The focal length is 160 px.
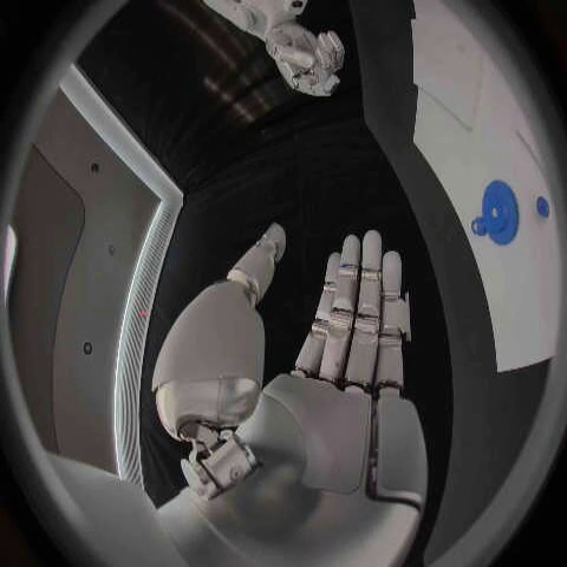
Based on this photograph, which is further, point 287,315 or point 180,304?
point 180,304

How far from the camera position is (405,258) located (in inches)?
20.99

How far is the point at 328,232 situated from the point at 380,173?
40.4cm

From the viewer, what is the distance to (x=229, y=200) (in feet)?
3.385

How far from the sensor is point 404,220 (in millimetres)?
574

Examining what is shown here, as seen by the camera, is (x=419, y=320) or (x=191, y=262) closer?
(x=419, y=320)

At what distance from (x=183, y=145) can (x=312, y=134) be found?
1044mm

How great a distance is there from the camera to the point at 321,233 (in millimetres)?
703

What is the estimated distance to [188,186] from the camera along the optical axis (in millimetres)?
1328

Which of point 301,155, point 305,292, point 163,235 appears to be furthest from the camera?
point 163,235

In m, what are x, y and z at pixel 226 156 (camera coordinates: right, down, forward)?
(-0.501, -0.857, 1.136)

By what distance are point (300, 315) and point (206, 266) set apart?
2.170ft

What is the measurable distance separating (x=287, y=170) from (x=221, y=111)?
2.072ft

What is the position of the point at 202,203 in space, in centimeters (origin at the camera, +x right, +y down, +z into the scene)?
(-69.7, -53.9, 117.8)

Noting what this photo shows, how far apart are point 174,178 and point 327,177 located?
145.1cm

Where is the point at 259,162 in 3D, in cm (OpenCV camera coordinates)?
(-19.4, -70.8, 103.4)

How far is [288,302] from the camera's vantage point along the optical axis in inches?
26.53

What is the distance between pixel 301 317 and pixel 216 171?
1302 mm

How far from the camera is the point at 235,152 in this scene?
44.01 inches

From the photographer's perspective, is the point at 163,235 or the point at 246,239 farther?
the point at 163,235

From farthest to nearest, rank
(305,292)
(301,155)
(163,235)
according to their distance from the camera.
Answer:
(163,235) → (301,155) → (305,292)

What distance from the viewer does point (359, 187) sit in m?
0.695

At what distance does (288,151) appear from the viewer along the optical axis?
0.951 m
